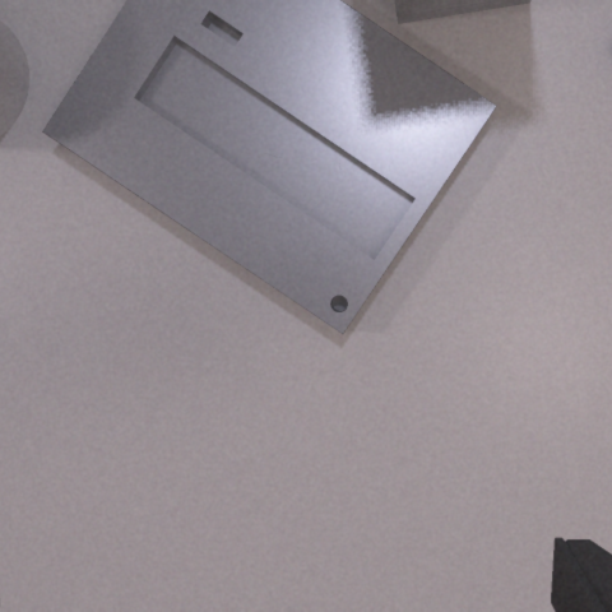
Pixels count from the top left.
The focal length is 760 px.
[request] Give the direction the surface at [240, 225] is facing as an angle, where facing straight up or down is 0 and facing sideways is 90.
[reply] ~0 degrees
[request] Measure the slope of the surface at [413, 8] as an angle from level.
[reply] ~90 degrees
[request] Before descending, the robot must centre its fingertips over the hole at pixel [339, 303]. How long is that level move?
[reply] ~35 mm
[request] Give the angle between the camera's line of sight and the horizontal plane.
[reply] ~84 degrees
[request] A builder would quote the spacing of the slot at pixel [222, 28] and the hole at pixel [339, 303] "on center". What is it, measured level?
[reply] ~136 mm
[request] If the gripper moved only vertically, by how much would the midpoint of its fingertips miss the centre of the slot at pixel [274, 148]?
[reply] ~111 mm
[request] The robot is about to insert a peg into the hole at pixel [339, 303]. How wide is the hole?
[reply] ~8 mm
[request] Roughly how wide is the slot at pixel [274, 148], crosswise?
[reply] ~34 mm
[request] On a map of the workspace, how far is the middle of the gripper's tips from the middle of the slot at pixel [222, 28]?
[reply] ~170 mm
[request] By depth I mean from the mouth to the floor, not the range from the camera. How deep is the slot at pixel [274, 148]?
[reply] ~8 mm
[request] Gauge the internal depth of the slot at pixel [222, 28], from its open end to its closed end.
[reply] ~11 mm
